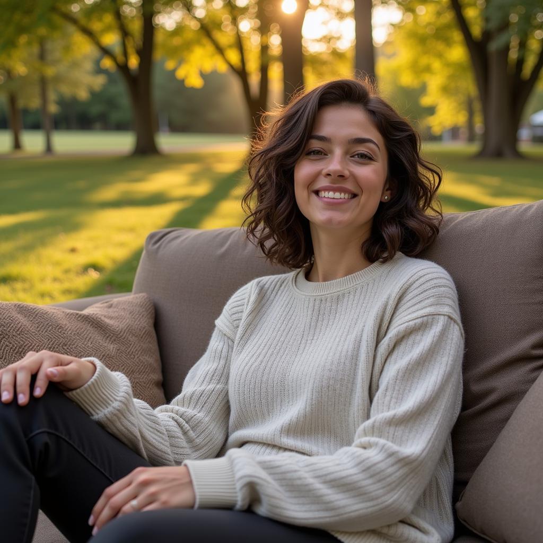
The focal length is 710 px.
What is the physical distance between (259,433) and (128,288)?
3.43 metres

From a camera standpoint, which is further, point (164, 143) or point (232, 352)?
point (164, 143)

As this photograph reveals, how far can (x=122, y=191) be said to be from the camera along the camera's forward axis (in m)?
12.0

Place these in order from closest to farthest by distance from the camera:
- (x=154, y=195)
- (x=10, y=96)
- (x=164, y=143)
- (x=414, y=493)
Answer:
(x=414, y=493), (x=154, y=195), (x=10, y=96), (x=164, y=143)

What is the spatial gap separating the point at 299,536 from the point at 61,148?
3453cm

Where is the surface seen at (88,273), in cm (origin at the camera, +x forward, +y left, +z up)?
(582, 151, -2)

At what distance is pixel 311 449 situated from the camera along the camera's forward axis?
2.05 m

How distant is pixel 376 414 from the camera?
74.7 inches

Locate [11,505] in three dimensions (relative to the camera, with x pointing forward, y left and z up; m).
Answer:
(1.71, 0.63, -0.57)

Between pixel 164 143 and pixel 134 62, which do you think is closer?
pixel 134 62

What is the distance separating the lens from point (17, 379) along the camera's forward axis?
1.92 meters

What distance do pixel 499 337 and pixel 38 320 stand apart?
167cm

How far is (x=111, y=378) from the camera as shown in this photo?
2.11m

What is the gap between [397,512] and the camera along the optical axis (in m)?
1.77

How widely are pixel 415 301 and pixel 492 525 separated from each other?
25.5 inches

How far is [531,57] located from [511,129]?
5268 mm

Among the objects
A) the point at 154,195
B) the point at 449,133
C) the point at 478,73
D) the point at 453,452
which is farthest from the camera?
the point at 449,133

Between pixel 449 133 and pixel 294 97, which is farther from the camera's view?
pixel 449 133

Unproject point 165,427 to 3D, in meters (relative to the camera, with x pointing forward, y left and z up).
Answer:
(2.23, 0.34, -0.49)

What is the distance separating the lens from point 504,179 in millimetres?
12531

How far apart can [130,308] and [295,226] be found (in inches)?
34.6

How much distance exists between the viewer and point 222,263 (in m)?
3.03

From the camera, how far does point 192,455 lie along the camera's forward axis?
2256 mm
